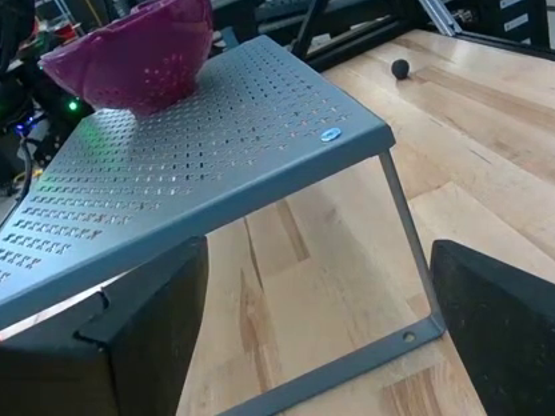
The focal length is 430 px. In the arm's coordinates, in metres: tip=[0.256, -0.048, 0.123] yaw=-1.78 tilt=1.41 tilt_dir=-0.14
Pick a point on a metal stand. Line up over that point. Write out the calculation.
Metal stand: at (186, 163)
Going straight down, the gripper lands: below the image
Gap right in the image ≈ -0.065 m
Gap up in the image ≈ 0.104 m
Image right, in the arm's axes = (cos(yaw), sin(yaw)) = (cos(-1.78), sin(-1.78)) = (-0.208, -0.978)
Image up, in the arm's axes = (-sin(yaw), cos(yaw)) = (0.978, -0.208)
Move = gap right * image right + gap up * image up = -0.065 * (-0.208, -0.978) + 0.104 * (0.978, -0.208) = (0.115, 0.042) m
Target = tip + move = (0.256, -0.048) + (0.115, 0.042) = (0.371, -0.006) m
Length of the move = sqrt(0.115^2 + 0.042^2) = 0.122 m
Lined up to begin with (within 0.02 m)? 0.122 >= 0.02, so no
